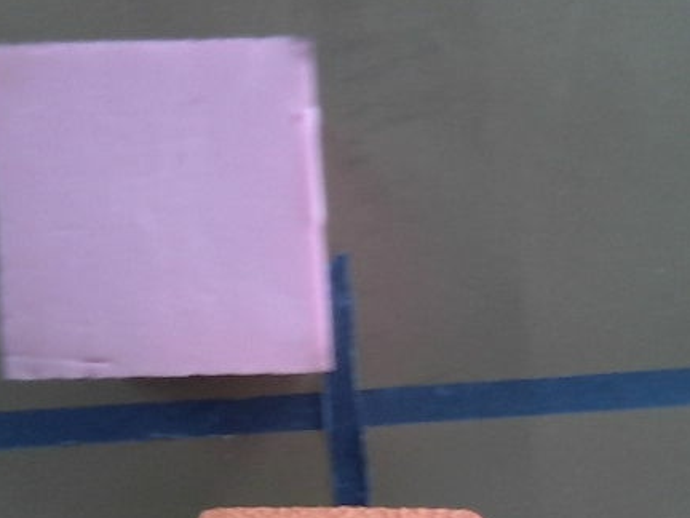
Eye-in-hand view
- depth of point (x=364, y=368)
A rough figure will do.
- 0.19 m.
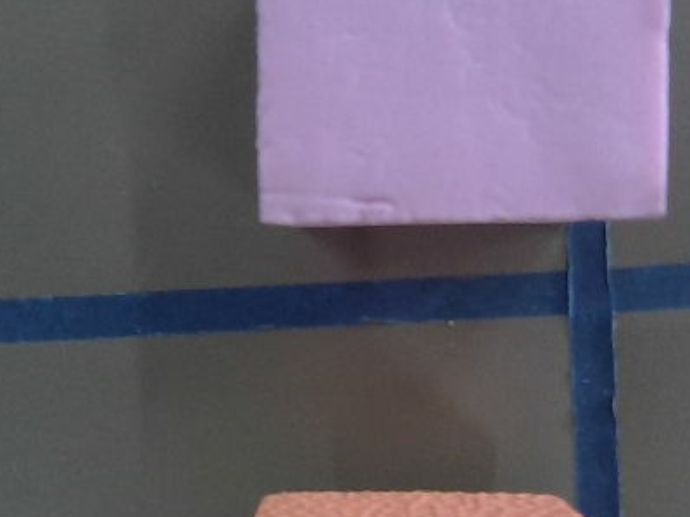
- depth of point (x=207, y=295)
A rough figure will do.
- 0.18 m.
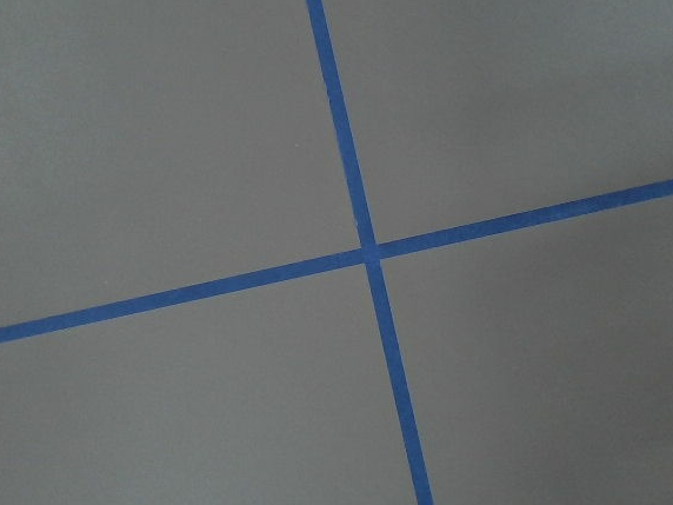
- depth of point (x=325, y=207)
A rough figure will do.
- 0.35 m.
